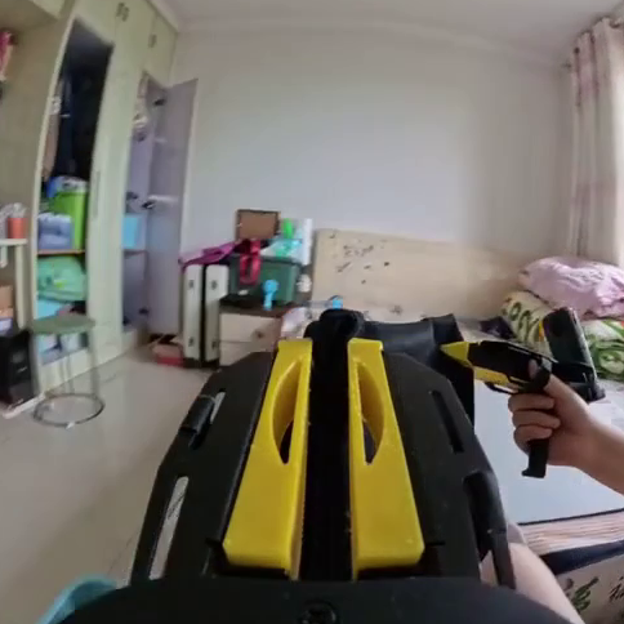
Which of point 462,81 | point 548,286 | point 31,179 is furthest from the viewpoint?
point 462,81

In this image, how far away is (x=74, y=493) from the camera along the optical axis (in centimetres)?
148.5

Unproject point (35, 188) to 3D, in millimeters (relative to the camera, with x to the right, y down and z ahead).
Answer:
(-1926, -880, 2026)

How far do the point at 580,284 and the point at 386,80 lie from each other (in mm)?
2751

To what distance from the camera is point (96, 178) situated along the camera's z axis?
2.667 meters

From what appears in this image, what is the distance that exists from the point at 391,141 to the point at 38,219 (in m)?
3.240

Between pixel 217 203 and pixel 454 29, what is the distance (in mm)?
3301

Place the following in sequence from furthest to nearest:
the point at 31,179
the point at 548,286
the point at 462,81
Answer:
the point at 462,81 > the point at 548,286 > the point at 31,179

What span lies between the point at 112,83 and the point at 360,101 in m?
2.374

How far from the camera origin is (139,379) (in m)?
2.990

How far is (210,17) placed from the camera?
3207mm

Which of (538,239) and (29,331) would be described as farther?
(538,239)

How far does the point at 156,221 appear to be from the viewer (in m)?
3.645

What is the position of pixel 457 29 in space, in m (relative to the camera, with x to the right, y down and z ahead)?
(1.582, -3.203, 3.164)

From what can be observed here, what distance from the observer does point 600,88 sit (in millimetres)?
2434

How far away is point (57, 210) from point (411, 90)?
11.651ft

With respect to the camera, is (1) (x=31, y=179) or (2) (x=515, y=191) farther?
(2) (x=515, y=191)

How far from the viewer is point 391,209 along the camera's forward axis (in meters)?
3.562

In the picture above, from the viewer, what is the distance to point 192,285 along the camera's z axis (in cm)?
323.4

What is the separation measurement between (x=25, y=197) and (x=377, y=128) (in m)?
3.194

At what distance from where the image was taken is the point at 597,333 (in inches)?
78.92

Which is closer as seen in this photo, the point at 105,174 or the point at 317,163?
the point at 105,174

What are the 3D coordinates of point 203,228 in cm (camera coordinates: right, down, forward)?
(-114.0, -87.5, 366.0)
